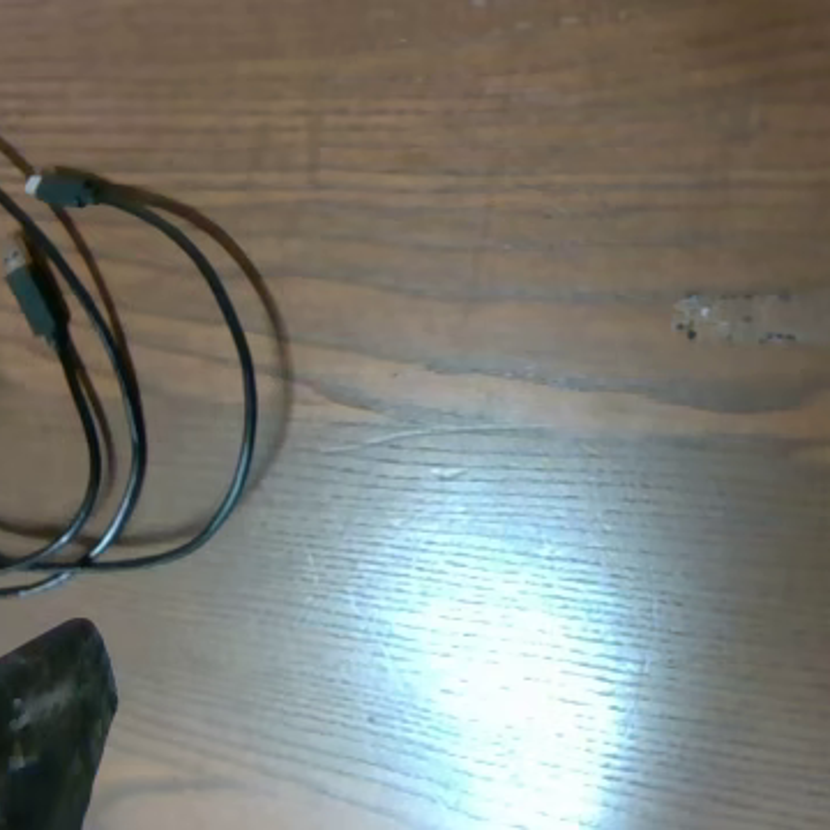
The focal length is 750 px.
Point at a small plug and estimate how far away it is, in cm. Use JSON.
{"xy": [31, 277], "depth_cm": 30.3}
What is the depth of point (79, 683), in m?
0.089
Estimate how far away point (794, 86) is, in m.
0.220
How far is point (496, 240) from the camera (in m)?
0.254
